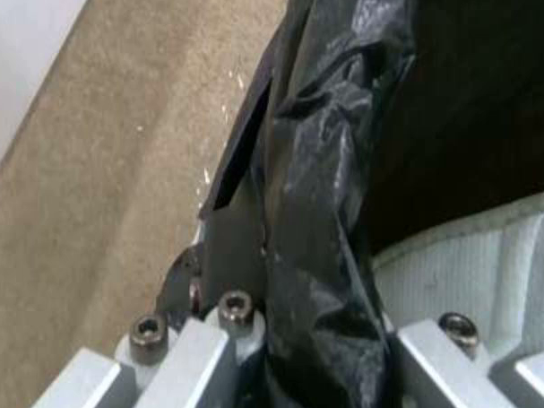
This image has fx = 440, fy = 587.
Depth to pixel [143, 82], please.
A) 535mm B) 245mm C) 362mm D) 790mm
A
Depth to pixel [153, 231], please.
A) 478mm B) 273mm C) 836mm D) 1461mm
A
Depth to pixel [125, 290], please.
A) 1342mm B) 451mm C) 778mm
B
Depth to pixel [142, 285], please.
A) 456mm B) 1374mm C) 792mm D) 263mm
A
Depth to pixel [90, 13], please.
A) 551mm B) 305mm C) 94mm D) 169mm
A
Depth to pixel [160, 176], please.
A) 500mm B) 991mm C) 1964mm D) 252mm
A
